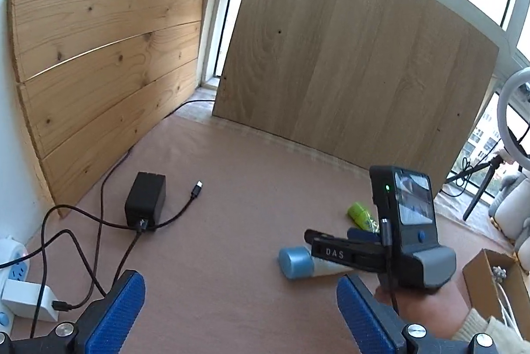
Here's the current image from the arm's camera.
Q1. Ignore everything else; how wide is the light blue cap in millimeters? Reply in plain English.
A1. Probably around 39 millimetres.

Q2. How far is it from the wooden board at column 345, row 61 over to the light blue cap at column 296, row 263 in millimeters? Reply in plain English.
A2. About 381 millimetres apart.

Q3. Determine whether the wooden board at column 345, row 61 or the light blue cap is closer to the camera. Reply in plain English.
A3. The light blue cap, I think.

